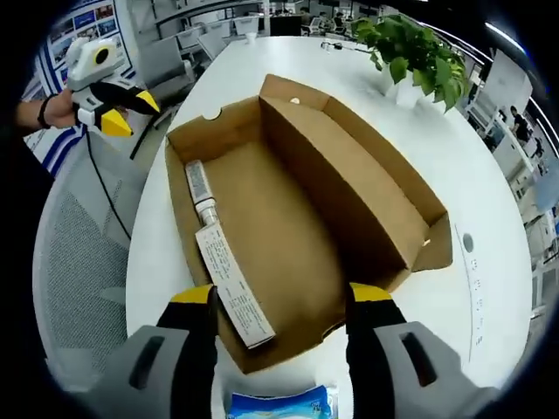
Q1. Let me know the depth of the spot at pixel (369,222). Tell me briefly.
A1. Depth: 15.0 centimeters.

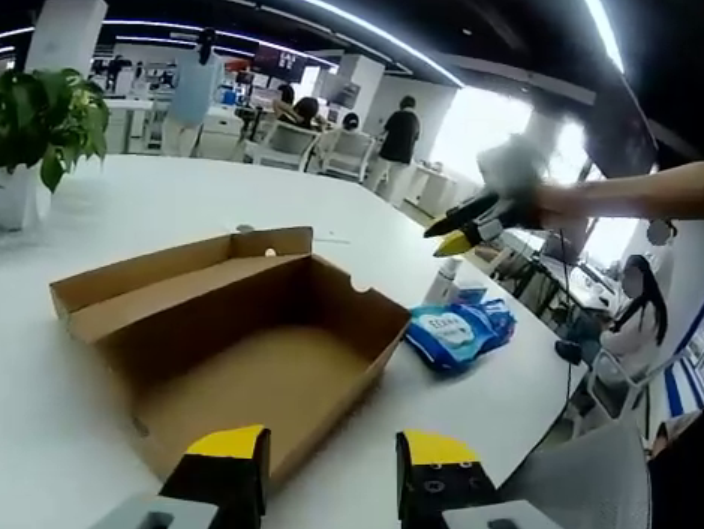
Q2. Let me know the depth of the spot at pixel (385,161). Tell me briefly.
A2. Depth: 334.8 centimeters.

